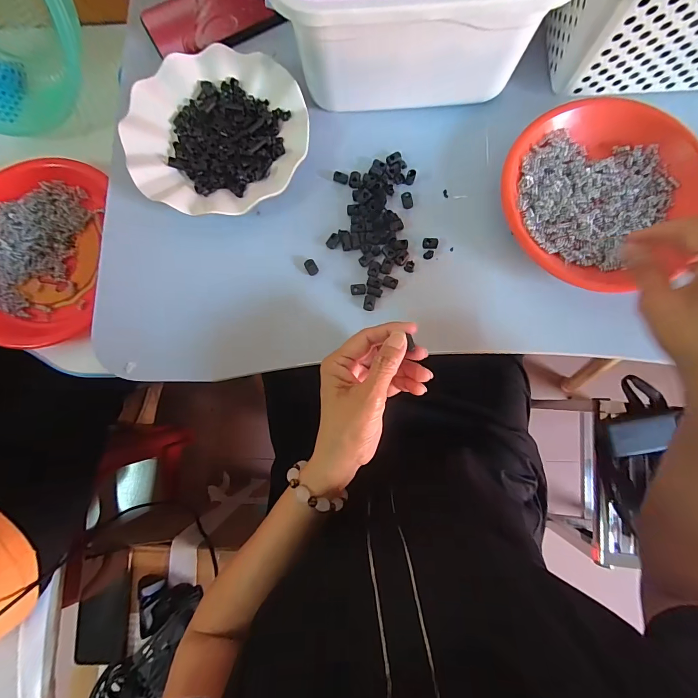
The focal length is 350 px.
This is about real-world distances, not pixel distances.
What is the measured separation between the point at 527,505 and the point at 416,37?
0.541 meters

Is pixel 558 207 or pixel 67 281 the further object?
pixel 67 281

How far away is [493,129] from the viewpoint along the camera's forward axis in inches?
14.92

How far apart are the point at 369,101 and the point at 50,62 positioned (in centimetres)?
43.4

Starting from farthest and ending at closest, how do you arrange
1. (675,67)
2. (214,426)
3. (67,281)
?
(214,426)
(67,281)
(675,67)

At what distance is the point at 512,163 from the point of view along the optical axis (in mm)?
351

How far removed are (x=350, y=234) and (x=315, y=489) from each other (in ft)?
0.802

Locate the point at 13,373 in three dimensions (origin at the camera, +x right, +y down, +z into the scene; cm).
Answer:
(-65.4, 4.7, 68.6)

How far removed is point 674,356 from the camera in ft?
0.821

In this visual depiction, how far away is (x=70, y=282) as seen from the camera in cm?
42.7

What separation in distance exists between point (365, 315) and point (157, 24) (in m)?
0.392

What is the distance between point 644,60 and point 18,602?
970 mm

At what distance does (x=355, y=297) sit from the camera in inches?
14.00

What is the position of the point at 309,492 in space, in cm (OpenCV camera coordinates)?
(-3.3, 11.8, 28.9)

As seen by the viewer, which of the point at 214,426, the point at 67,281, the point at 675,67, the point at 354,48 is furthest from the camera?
the point at 214,426

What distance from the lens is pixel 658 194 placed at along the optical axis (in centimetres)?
35.0

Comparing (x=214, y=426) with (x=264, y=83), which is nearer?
(x=264, y=83)

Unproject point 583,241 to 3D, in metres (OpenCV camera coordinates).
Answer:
(0.232, -0.107, 0.349)

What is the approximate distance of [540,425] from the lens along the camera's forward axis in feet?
3.445

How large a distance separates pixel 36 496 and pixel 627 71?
1.206 metres

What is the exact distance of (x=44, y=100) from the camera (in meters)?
0.458

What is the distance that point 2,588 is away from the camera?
1.528 feet

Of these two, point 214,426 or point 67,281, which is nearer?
point 67,281
